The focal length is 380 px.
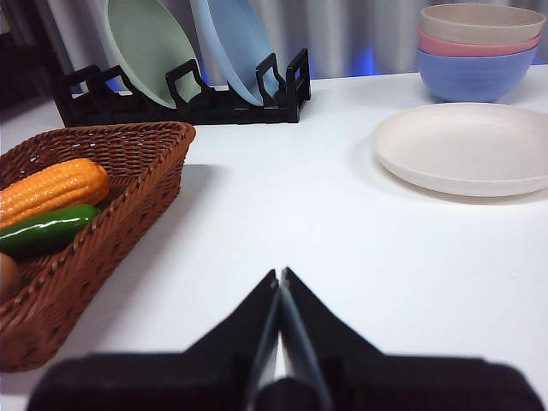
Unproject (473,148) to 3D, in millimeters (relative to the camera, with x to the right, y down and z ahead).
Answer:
(213, -62, 429)

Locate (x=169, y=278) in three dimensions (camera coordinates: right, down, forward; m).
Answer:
(-0.090, 0.060, 0.312)

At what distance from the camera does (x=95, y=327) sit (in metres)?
0.278

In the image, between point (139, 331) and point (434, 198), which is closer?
point (139, 331)

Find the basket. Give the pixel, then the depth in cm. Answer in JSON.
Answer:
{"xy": [128, 162], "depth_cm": 43.8}

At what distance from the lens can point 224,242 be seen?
13.59 inches

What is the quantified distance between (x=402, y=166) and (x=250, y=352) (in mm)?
325

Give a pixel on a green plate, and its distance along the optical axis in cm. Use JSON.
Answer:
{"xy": [149, 39], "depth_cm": 64.1}

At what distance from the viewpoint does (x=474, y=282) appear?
270mm

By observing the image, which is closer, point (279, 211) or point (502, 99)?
point (279, 211)

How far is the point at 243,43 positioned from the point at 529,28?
0.399 metres

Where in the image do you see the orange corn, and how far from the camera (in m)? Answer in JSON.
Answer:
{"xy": [52, 187], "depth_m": 0.345}

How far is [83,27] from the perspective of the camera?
33.23 inches

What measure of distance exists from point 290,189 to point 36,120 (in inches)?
23.74

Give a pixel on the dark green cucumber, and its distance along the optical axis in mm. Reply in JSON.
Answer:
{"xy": [46, 229], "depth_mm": 317}

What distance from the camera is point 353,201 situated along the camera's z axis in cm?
37.7

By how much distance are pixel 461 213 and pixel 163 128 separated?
12.28 inches

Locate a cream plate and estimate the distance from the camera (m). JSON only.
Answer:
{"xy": [466, 147], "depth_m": 0.433}

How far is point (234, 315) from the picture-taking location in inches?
3.73

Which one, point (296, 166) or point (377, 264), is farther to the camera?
point (296, 166)

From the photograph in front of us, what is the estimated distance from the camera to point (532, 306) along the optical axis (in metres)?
0.248

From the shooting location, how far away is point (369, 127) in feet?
1.744

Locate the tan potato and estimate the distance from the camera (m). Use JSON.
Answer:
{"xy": [6, 277], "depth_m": 0.256}
